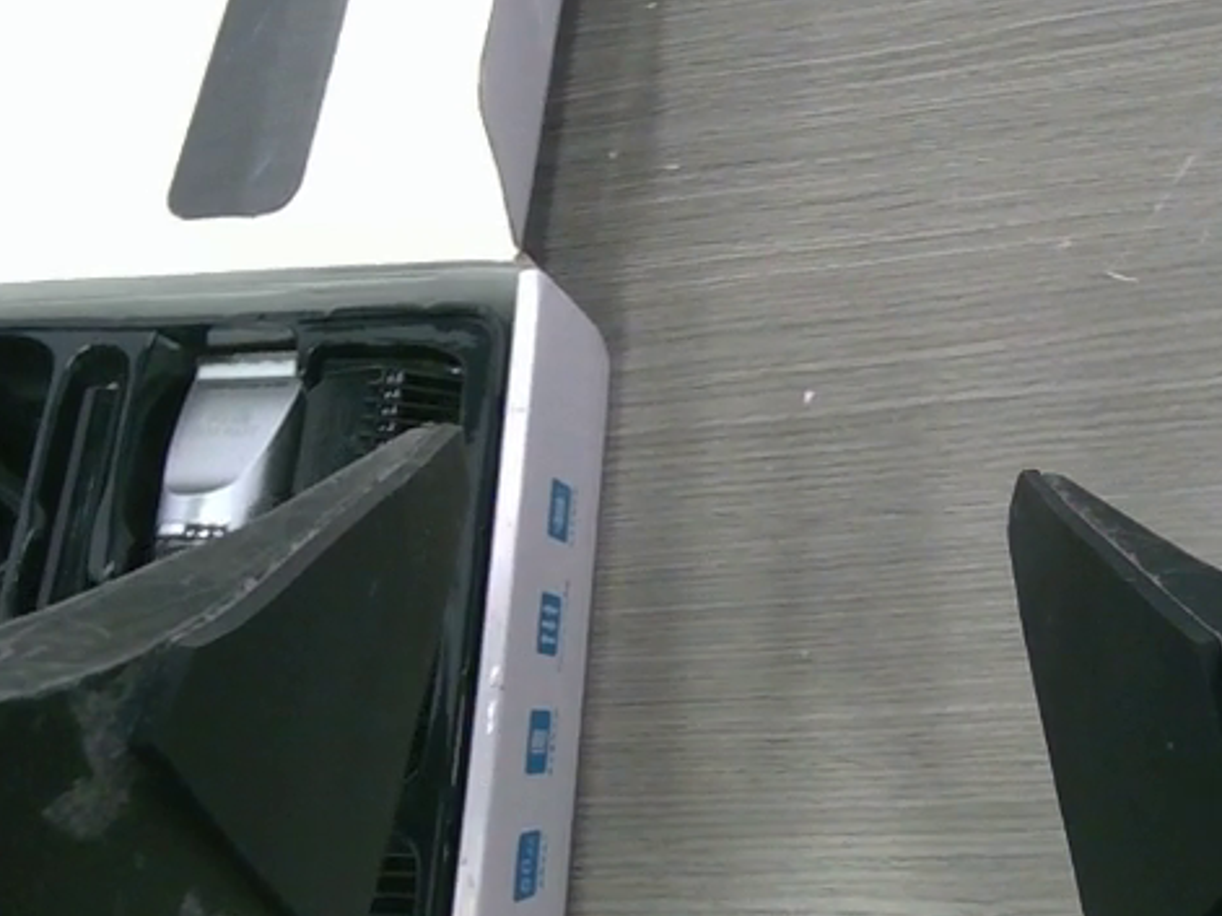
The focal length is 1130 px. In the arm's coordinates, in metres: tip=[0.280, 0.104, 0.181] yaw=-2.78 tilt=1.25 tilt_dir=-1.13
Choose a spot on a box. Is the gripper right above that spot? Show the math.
Box: pixel (546, 520)
Spot straight below the gripper: (894, 645)
Gap right in the picture ~ -0.084 m
Gap up in the picture ~ 0.029 m
Picture right, in the arm's axes = (cos(yaw), sin(yaw)) = (cos(-2.78), sin(-2.78)) = (-0.935, -0.354)
Picture up, in the arm's axes = (-sin(yaw), cos(yaw)) = (0.354, -0.935)
Move = gap right * picture right + gap up * picture up = -0.084 * (-0.935, -0.354) + 0.029 * (0.354, -0.935) = (0.089, 0.003) m
Target = tip + move = (0.280, 0.104) + (0.089, 0.003) = (0.369, 0.107) m
Length of the move = sqrt(0.089**2 + 0.003**2) = 0.089 m
Lined up (within 0.02 m)? 0.089 >= 0.02, so no
